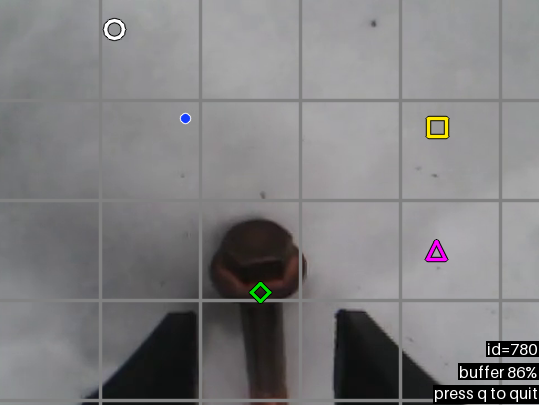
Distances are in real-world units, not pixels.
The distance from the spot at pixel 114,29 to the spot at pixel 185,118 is 2.1 centimetres.
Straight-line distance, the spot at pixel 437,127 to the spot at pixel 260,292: 5.9 centimetres.
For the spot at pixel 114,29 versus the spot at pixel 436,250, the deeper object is the spot at pixel 436,250.
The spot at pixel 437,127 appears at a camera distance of 13.5 centimetres.
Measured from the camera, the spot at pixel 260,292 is 12.0 centimetres away.
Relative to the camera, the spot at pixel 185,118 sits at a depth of 10.9 centimetres.
